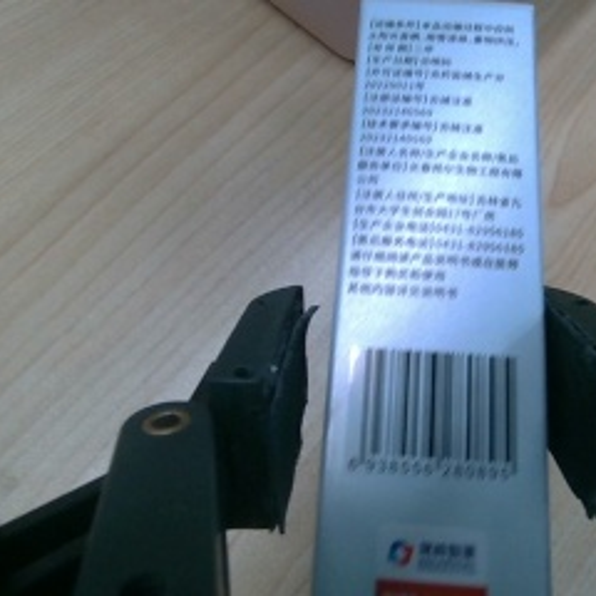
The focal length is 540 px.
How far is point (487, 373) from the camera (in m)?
0.080
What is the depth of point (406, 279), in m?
0.085
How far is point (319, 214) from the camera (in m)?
0.189
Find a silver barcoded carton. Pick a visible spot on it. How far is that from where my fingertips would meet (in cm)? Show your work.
Where the fingertips would meet: pixel (406, 334), depth ~ 11.4 cm
Silver barcoded carton: pixel (435, 249), depth ~ 10.4 cm
Ahead = object depth - fingertip depth = 10.4 - 11.4 = -1.0 cm
Right of the fingertips ~ 0.5 cm
Down from the fingertips ~ -1.7 cm
Distance = sqrt(ahead**2 + right**2 + down**2) = sqrt((-1.0)**2 + 0.5**2 + (-1.7)**2) = 2.0 cm
